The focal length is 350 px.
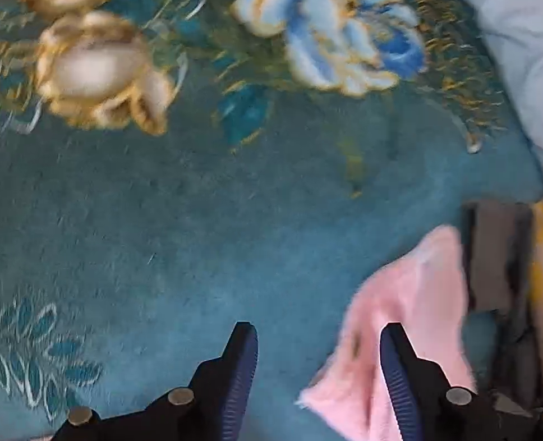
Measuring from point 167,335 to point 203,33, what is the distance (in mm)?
208

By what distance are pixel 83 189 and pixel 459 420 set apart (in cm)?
20.2

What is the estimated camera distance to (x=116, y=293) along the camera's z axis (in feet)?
0.585

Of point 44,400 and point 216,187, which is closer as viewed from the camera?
point 44,400

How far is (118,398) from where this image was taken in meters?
0.166

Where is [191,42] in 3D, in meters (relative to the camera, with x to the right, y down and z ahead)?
(-0.061, -0.128, 0.221)

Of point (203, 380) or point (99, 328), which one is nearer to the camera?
point (203, 380)

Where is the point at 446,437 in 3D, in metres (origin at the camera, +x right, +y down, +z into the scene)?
(0.038, 0.049, 0.059)

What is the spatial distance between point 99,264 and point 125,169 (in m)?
0.057

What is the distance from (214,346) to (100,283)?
0.078 meters

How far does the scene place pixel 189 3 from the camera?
224mm

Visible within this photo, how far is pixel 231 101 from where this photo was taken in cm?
23.0

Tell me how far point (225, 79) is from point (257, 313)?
16.2cm

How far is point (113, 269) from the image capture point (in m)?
0.180

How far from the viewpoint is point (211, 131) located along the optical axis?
0.221 metres

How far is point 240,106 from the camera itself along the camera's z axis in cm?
23.3

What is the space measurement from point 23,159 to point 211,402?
0.573ft

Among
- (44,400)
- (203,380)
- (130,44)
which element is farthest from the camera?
(130,44)

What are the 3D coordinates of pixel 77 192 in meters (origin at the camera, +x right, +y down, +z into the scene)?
(-0.112, -0.017, 0.176)

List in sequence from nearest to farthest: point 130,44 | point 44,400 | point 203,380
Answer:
point 203,380, point 44,400, point 130,44

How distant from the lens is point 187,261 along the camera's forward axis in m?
0.201

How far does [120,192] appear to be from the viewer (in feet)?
0.618

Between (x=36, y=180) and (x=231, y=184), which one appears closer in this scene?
(x=36, y=180)
